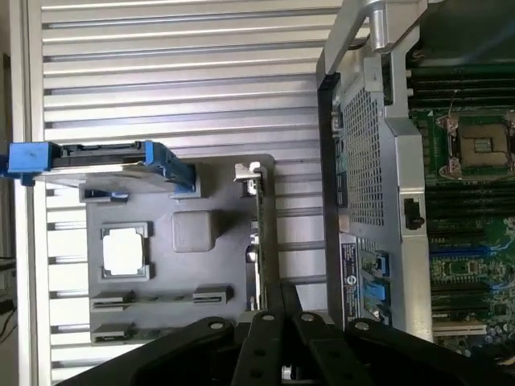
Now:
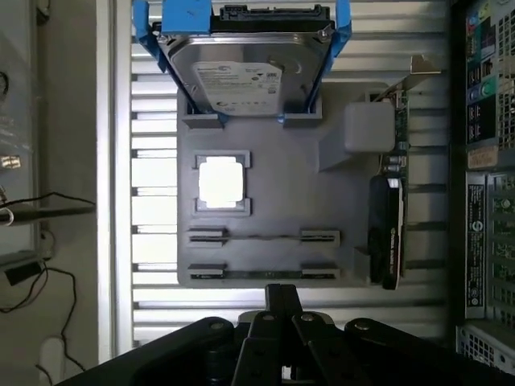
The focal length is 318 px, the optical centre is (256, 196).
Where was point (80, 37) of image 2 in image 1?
hidden
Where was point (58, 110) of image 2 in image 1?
hidden
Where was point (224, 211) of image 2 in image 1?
[127, 277]
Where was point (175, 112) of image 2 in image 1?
hidden
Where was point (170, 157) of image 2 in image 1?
[81, 228]
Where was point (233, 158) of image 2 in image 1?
[133, 230]
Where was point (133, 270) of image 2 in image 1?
[51, 332]
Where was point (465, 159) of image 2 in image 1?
[338, 222]
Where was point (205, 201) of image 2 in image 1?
[109, 270]
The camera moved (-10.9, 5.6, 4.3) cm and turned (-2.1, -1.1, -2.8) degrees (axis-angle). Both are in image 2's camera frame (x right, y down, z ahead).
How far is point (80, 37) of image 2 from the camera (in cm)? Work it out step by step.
Same point in image 1: hidden, so can't triangulate
Depth by eye ≈ 119.2 cm
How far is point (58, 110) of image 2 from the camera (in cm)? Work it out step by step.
Same point in image 1: hidden, so can't triangulate
Depth by eye ≈ 118.7 cm
